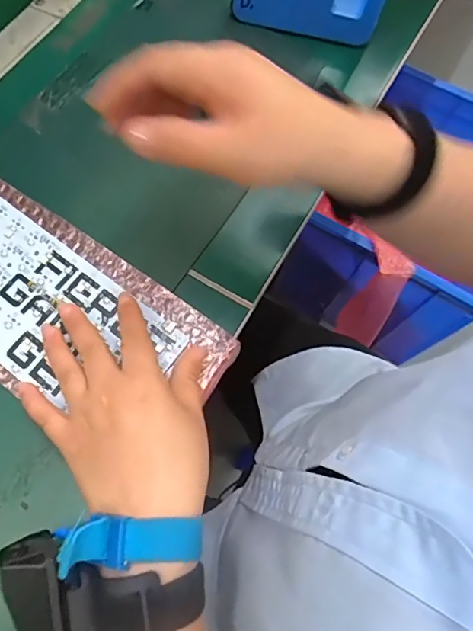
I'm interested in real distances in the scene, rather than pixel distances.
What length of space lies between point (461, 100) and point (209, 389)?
901 mm

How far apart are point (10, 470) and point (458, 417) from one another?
10.16 inches

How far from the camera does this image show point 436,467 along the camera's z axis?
0.736 feet

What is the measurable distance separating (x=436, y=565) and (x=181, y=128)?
0.211 meters

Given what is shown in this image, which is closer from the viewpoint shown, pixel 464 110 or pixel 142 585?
pixel 142 585

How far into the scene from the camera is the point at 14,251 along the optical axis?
1.134 ft

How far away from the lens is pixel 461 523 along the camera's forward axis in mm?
209

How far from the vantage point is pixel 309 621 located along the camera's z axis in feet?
0.673

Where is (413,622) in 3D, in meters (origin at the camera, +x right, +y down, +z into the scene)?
(0.060, 0.107, 0.185)

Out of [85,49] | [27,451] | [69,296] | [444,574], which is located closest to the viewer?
[444,574]

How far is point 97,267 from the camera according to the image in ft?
1.144

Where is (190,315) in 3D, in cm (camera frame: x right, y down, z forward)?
(-3.5, 0.0, 34.4)

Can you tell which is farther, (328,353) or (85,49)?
(328,353)

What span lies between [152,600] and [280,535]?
0.239 feet

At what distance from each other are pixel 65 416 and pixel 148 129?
0.582 ft

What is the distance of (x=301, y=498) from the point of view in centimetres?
26.6

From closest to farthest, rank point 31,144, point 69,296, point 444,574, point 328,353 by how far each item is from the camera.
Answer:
point 444,574 → point 69,296 → point 31,144 → point 328,353

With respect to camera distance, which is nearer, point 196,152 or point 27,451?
point 196,152

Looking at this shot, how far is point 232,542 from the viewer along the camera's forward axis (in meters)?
0.348

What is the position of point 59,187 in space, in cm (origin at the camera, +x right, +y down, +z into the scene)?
(-14.8, -10.6, 38.1)

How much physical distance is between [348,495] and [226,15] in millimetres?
440

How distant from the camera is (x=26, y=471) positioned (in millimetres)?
302

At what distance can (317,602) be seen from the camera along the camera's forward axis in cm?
20.8
